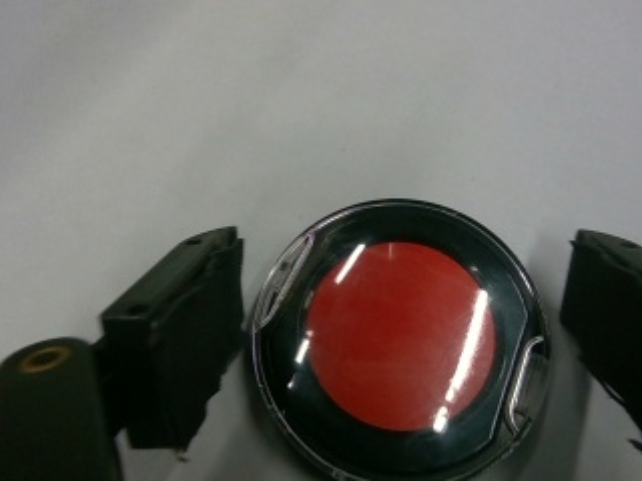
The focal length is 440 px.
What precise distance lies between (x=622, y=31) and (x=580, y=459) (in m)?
0.136

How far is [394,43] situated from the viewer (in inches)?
5.54

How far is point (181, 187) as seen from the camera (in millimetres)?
123

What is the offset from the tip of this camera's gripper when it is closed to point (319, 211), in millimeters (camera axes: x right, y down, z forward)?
(-21, -15, 4)

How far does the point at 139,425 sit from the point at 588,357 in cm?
7.8

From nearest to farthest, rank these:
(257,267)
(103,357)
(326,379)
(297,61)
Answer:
(103,357) → (326,379) → (257,267) → (297,61)

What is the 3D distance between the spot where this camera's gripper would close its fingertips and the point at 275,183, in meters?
0.041

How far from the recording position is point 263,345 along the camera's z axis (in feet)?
0.302

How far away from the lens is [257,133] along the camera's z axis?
12.9cm

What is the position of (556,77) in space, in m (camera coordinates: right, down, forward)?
(0.074, -0.052, 0.130)

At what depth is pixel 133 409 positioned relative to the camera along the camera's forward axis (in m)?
0.066

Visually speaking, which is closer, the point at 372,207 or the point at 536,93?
the point at 372,207

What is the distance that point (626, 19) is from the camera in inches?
5.45

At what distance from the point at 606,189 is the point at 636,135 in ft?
0.076

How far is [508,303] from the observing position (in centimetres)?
9.2

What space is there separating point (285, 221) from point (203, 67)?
0.063 meters

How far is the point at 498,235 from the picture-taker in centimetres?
10.9

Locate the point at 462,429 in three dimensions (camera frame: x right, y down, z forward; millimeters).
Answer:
(28, 37, 82)

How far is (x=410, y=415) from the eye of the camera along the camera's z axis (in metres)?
0.084

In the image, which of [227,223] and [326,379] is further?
[227,223]

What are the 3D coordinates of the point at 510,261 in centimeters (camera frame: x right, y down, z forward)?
(4.3, 0.5, 9.6)

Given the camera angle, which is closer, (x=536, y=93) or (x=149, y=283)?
(x=149, y=283)

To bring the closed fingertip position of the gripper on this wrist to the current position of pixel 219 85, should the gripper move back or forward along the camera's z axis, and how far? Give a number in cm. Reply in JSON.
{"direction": "forward", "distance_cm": 2.6}

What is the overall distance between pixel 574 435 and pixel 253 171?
0.101 metres

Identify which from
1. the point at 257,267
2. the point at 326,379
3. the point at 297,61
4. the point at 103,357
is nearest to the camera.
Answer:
the point at 103,357

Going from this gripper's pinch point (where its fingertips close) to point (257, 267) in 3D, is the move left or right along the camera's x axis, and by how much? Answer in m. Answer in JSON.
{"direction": "left", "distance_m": 0.036}

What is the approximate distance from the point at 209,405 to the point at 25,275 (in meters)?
0.059
